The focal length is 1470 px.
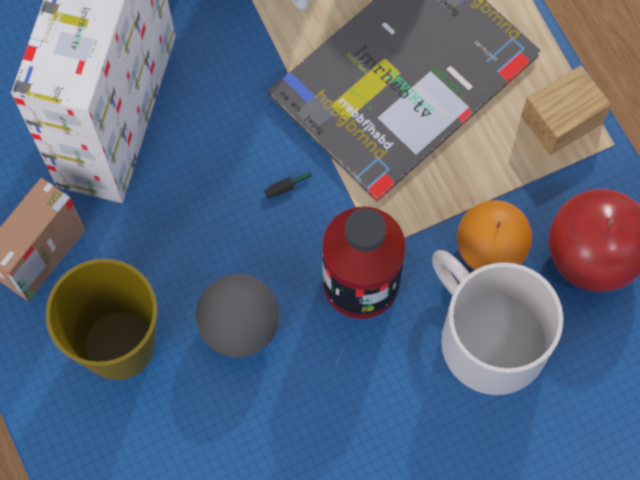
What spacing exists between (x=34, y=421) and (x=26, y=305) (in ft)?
0.320

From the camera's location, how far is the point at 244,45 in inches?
50.57

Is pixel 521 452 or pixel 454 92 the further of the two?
pixel 454 92

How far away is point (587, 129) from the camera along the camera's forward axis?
1245mm

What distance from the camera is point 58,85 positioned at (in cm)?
106.0

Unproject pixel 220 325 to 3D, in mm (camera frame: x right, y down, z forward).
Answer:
(-77, 66, 1141)

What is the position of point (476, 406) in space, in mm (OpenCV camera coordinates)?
(126, 134, 1181)

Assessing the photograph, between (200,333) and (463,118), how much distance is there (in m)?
0.293

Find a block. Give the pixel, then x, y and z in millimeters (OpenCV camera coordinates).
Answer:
(565, 110), at (204, -107, 1220)

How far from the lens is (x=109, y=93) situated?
1104 millimetres

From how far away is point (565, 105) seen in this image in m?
1.221

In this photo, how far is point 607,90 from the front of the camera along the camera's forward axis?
1946mm

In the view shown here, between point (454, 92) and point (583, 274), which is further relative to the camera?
point (454, 92)

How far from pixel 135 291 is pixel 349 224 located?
0.185 meters

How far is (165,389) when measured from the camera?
46.70 inches

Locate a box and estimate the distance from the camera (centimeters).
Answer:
[37,238], 114.5 centimeters

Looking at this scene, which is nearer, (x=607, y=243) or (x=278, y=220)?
(x=607, y=243)

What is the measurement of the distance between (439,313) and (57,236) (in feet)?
1.037

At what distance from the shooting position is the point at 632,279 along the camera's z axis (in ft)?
3.834
